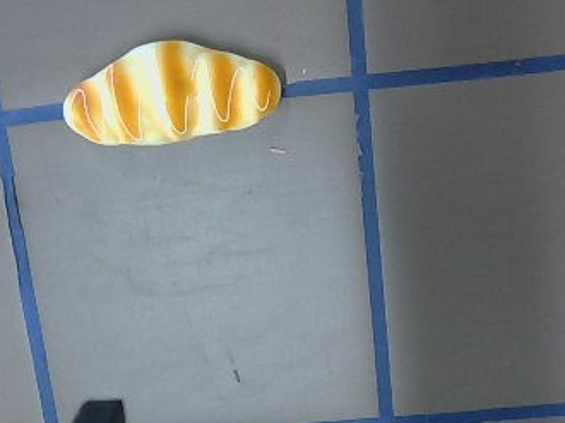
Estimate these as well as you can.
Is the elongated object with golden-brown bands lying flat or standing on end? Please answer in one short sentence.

It is lying flat on the surface.

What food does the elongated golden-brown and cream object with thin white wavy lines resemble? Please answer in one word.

Bread

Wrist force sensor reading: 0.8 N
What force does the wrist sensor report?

0.8 N

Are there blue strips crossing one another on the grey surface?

Yes, there are.

Guess how far the loaf at pixel <173, 95> is from the lens. (in mm)

Approximately 499 mm

Taking 200 mm as the threshold, is pixel <23, 377> beyond it from the camera?

Yep

Depth estimate for pixel <247, 0>, please. (in mm)

Approximately 503 mm

